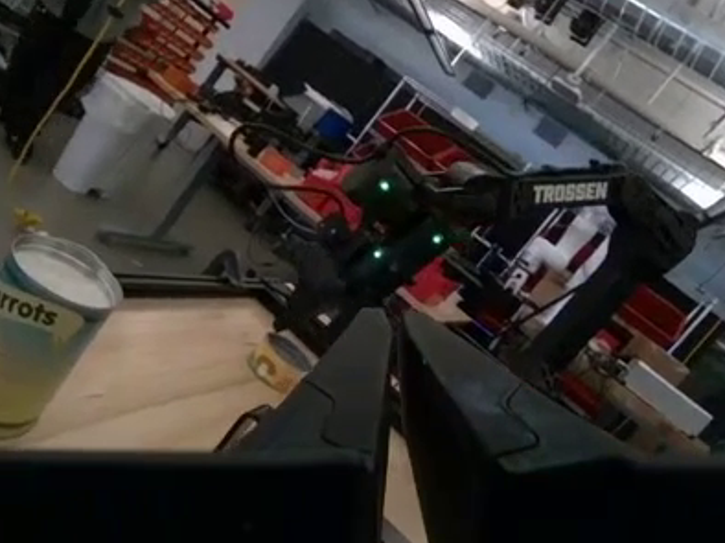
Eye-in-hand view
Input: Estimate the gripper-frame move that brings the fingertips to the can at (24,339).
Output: Left 185mm, down 106mm, forward 186mm.
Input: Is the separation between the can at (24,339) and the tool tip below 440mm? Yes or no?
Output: Yes.
